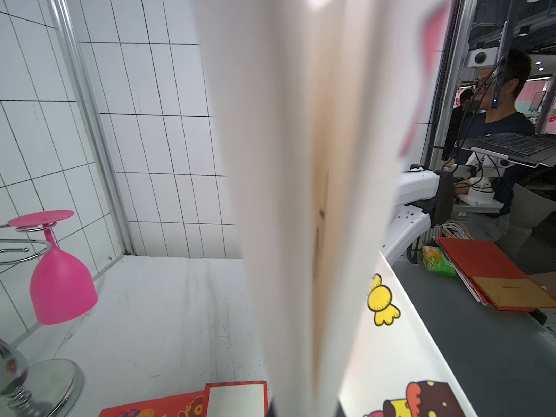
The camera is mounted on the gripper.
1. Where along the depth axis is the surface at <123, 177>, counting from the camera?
78.6 cm
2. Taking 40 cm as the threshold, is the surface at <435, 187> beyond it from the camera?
yes
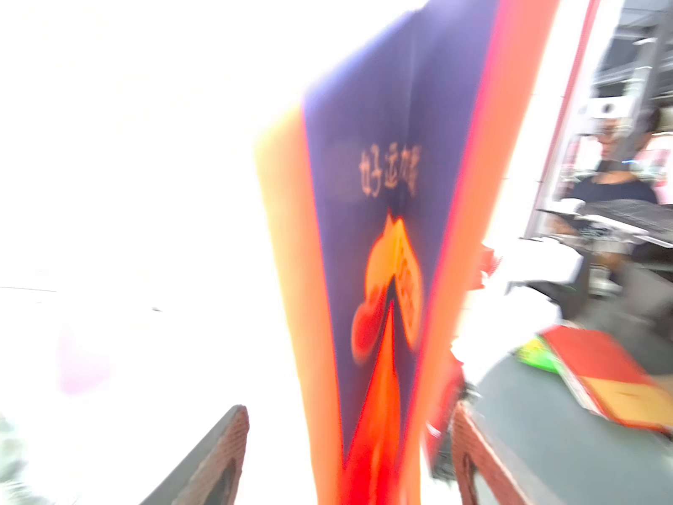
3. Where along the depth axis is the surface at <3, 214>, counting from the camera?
47.6 cm
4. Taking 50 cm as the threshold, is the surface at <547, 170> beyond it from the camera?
yes
